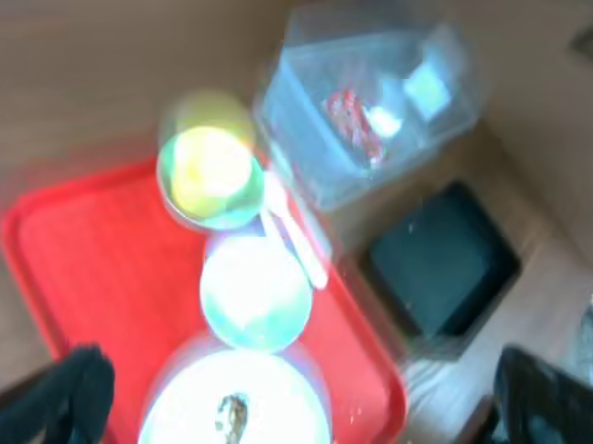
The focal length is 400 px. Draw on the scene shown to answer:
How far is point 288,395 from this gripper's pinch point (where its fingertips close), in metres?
0.330

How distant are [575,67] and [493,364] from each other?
0.469m

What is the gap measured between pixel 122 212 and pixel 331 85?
0.320 meters

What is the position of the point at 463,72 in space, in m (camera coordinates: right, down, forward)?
(0.277, -0.248, 0.654)

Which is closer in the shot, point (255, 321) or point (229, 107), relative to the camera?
point (255, 321)

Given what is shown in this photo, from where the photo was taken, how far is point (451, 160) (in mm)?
615

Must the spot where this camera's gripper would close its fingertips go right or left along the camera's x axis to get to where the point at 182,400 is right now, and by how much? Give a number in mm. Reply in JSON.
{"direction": "left", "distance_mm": 102}

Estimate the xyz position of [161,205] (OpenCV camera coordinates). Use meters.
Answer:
(-0.136, -0.017, 0.408)

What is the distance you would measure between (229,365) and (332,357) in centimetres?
11.6

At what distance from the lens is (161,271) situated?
38.8cm

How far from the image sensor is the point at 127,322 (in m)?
0.363

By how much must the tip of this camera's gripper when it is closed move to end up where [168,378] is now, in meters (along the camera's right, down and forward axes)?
(-0.116, 0.106, 0.266)

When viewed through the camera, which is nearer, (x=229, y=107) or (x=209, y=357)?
(x=209, y=357)

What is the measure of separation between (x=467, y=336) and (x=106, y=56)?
21.18 inches

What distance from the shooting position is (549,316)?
1.962 feet

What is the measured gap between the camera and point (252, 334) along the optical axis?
0.397 meters

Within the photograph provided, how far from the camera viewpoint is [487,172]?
64.3 cm

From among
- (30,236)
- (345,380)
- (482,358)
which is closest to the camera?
(30,236)

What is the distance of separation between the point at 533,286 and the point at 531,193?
171 mm

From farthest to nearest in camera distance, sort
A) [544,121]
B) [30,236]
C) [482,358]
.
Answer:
1. [544,121]
2. [482,358]
3. [30,236]

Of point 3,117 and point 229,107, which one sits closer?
point 3,117

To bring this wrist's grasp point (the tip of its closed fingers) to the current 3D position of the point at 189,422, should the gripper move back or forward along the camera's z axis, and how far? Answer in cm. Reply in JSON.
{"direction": "forward", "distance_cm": 25.8}

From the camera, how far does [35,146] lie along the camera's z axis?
1.238 ft

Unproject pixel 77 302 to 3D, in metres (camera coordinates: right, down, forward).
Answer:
(-0.191, 0.070, 0.351)

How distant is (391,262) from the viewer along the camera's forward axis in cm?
50.5

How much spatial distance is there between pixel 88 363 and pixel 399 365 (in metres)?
0.433

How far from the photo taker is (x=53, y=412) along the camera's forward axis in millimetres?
75
